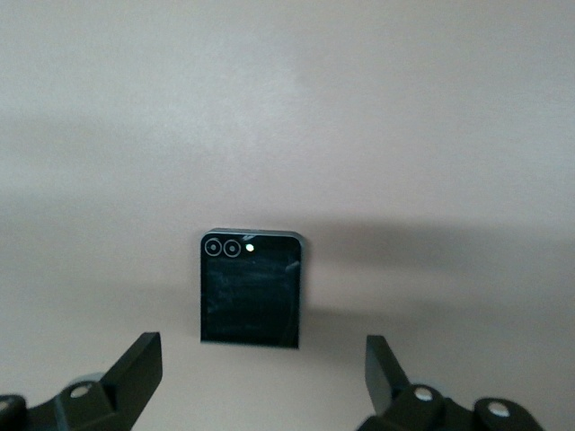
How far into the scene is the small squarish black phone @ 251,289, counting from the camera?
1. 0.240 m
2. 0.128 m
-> 1.
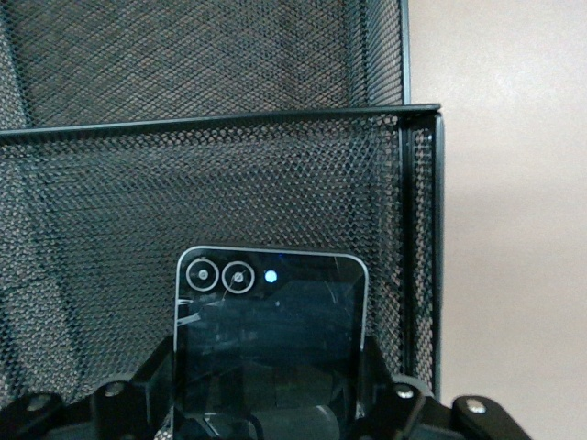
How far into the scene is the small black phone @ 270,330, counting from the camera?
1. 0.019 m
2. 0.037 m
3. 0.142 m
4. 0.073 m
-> 3.
